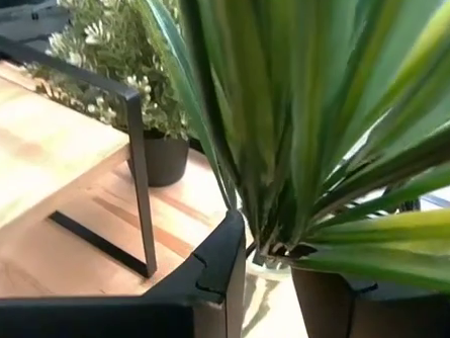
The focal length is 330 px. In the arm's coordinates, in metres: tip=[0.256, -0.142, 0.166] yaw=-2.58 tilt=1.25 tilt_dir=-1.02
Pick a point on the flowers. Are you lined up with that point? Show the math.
Flowers: pixel (315, 117)
Going straight down, the gripper lands at: (262, 287)
Error right in the picture ≈ 0.002 m
Error up in the picture ≈ -0.015 m (measured in the arm's xy plane; from this camera angle, the point appears above the landing spot)
Picture right, in the arm's axes = (cos(yaw), sin(yaw)) = (cos(-2.58), sin(-2.58)) = (-0.846, -0.533)
Picture up, in the arm's axes = (-sin(yaw), cos(yaw)) = (0.533, -0.846)
Move = error right × picture right + error up × picture up = 0.002 × (-0.846, -0.533) + (-0.015) × (0.533, -0.846) = (-0.010, 0.012) m
New position = tip + move = (0.256, -0.142) + (-0.010, 0.012) = (0.246, -0.130) m
Length of the move = √((-0.010)² + 0.012²) = 0.016 m
Lined up (within 0.02 m)? 0.016 < 0.02, so yes
